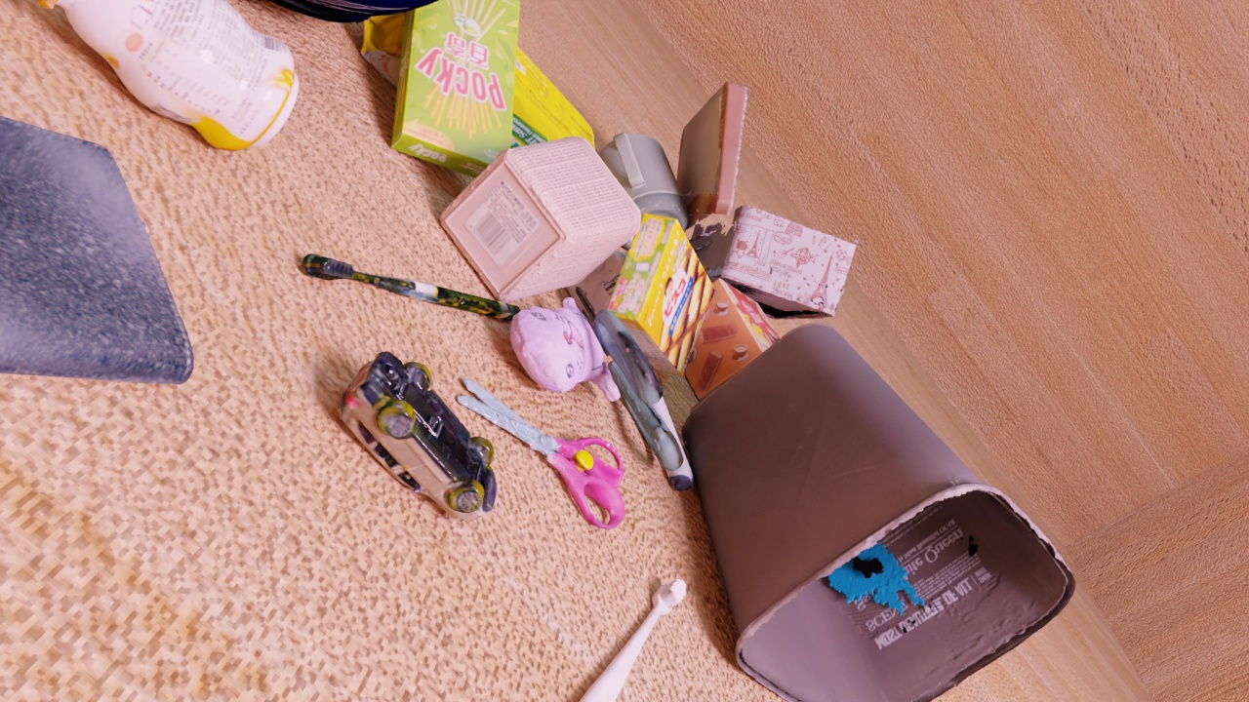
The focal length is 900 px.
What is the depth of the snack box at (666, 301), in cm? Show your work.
Endpoints: (684, 231), (640, 347)
Real span ≈ 10.1 cm
Span in the image = √((684 - 640)² + (347 - 231)²) = 124 px
Distance = focal length · real span / span in the image = 900 · 10.1 / 124 = 73.3 cm
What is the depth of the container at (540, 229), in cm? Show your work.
Endpoints: (474, 269), (607, 167)
Real span ≈ 12.1 cm
Span in the image = √((607 - 474)² + (269 - 167)²) = 168 px
Distance = focal length · real span / span in the image = 900 · 12.1 / 168 = 64.8 cm
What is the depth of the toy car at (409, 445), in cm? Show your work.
Endpoints: (361, 367), (485, 513)
Real span ≈ 9.0 cm
Span in the image = √((485 - 361)² + (513 - 367)²) = 192 px
Distance = focal length · real span / span in the image = 900 · 9.0 / 192 = 42.2 cm
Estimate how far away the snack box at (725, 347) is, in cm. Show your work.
Endpoints: (685, 377), (766, 314)
Real span ≈ 10.0 cm
Span in the image = √((766 - 685)² + (377 - 314)²) = 103 px
Distance = focal length · real span / span in the image = 900 · 10.0 / 103 = 87.4 cm
